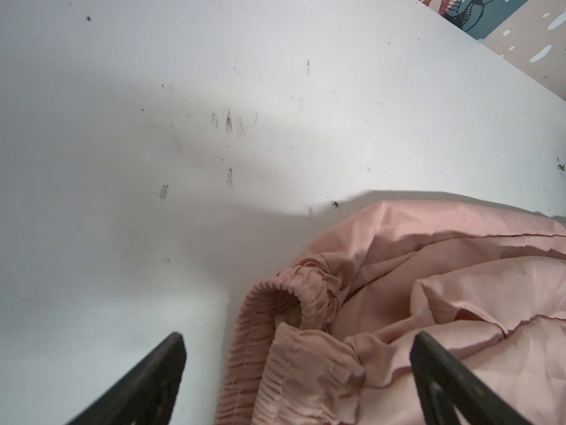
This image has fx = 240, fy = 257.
Input: Please tell me the depth of the spot at pixel 57,114 as seen from the camera. Round it. Write numbers in words.
Output: thirteen centimetres
Input: Farther one, the spot at pixel 357,163 or the spot at pixel 119,107?
Output: the spot at pixel 357,163
Input: Roughly how far is the spot at pixel 119,107 from the spot at pixel 357,163 in the actual scene? Round it. Write numbers in words.
Output: seventeen centimetres
Input: The spot at pixel 214,186 is how far from the camera? Round it. Write numbers in words.
Output: sixteen centimetres
Input: What depth would a depth sensor at the camera report for the spot at pixel 531,68? Round it. Write numbers in words.
Output: thirty-eight centimetres
Input: Camera distance of the spot at pixel 240,103? Round it. Write numbers in words.
Output: seventeen centimetres
